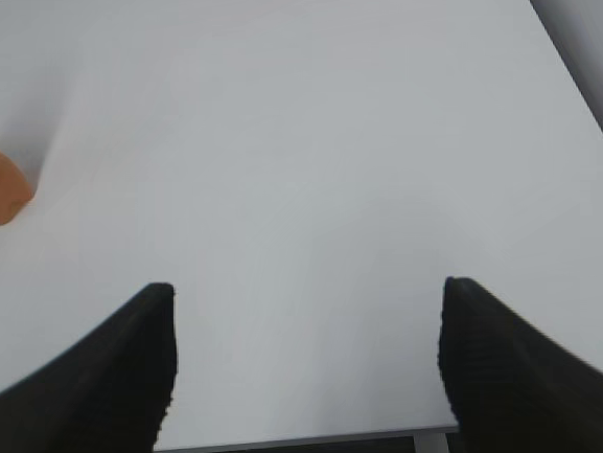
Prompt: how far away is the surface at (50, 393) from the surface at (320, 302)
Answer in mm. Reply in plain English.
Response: The direct distance between the surface at (320, 302) and the surface at (50, 393) works out to 318 millimetres.

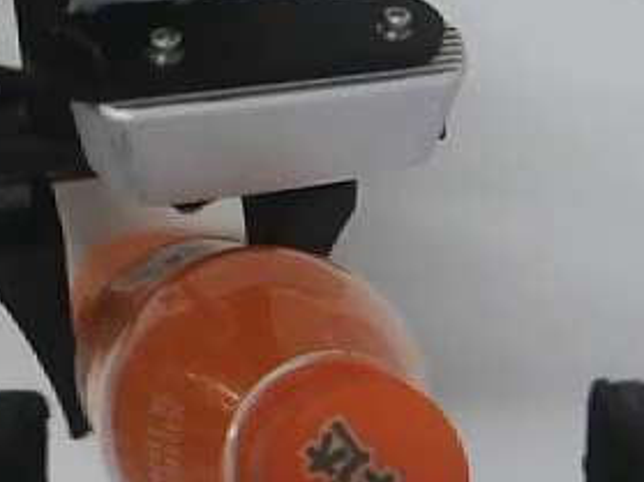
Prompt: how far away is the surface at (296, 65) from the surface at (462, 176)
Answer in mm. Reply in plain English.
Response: The direct distance between the surface at (462, 176) and the surface at (296, 65) works out to 203 millimetres.

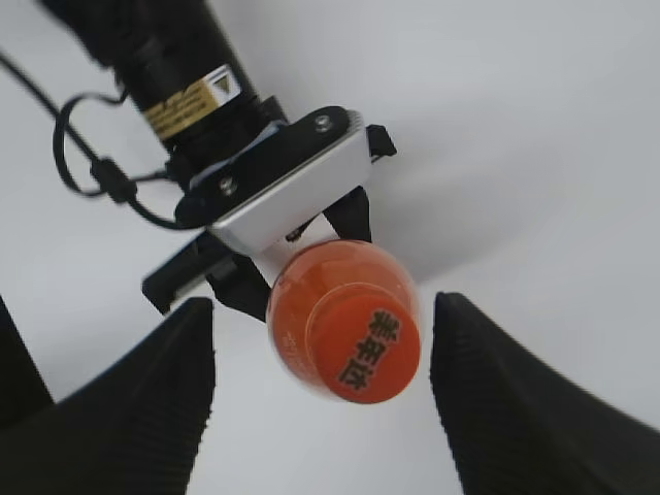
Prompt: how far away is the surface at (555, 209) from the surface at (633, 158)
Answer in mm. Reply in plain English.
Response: The direct distance between the surface at (633, 158) and the surface at (555, 209) works out to 73 millimetres.

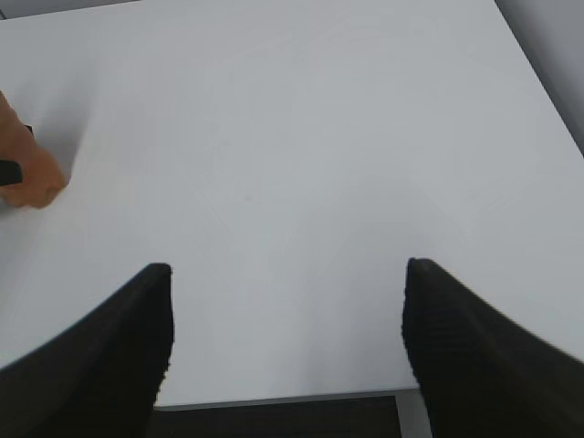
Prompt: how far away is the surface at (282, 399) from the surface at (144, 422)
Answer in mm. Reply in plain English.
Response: The direct distance between the surface at (144, 422) and the surface at (282, 399) works out to 258 millimetres.

